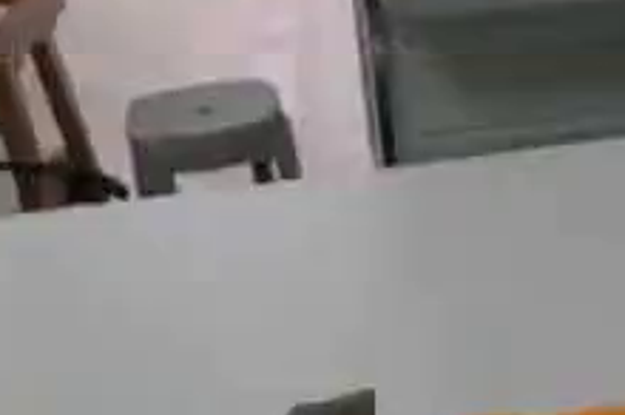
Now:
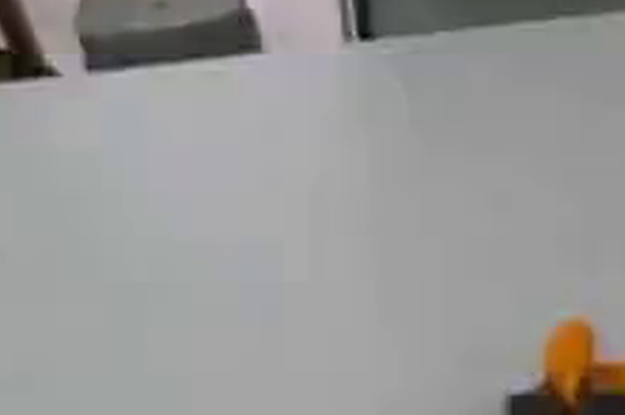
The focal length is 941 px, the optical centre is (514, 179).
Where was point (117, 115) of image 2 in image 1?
[191, 235]
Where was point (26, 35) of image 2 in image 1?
[82, 140]
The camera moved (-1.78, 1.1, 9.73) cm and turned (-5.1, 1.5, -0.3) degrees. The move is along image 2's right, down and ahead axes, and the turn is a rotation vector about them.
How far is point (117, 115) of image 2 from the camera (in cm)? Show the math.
Match in image 1: (191, 235)
Lens distortion: small
Without the rotation = (191, 235) rotated by (5.1, -1.5, 0.3) degrees = (164, 150)
Parallax in x = 164 - 117 = 47 px
Pixels from centre = 164 - 514 = -350 px
Depth = (focal length * move right - pixels from centre * move ahead) / parallax = (941 * (-1.78) - (-350) * 9.73) / 47 = (-1674.98 - (-3405.5)) / 47 = 1730.52 / 47 = 36.8 cm
